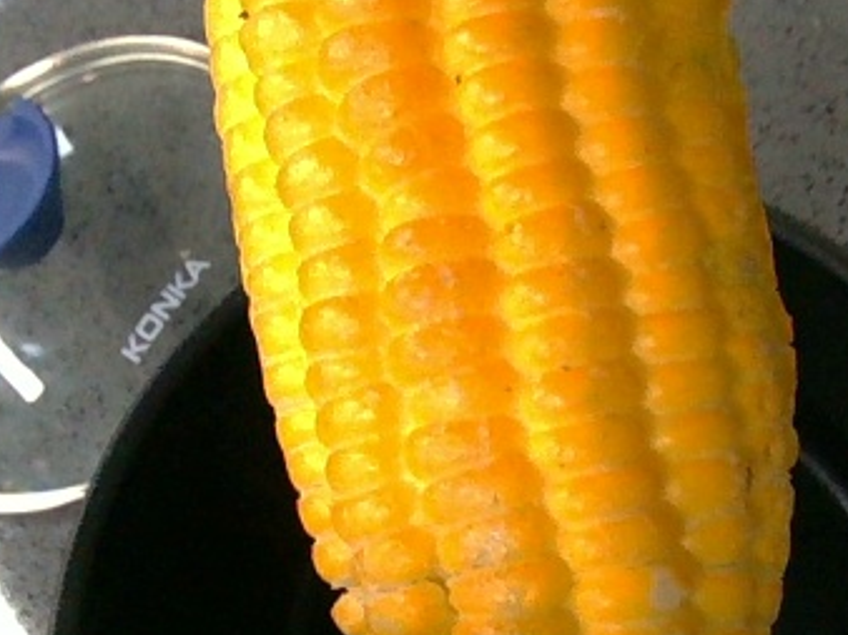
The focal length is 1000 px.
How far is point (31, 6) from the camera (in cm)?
37.9
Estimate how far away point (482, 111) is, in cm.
7.5
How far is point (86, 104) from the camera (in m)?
0.347
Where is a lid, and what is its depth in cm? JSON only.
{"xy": [51, 242], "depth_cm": 28.5}
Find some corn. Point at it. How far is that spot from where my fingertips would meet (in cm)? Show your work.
Where the fingertips would meet: at (563, 623), depth ~ 10.0 cm
Corn: at (520, 322), depth ~ 7.3 cm
Ahead = object depth - fingertip depth = 7.3 - 10.0 = -2.7 cm
Right of the fingertips ~ -0.5 cm
Down from the fingertips ~ -2.8 cm
Total distance = sqrt(ahead**2 + right**2 + down**2) = sqrt((-2.7)**2 + (-0.5)**2 + (-2.8)**2) = 3.9 cm
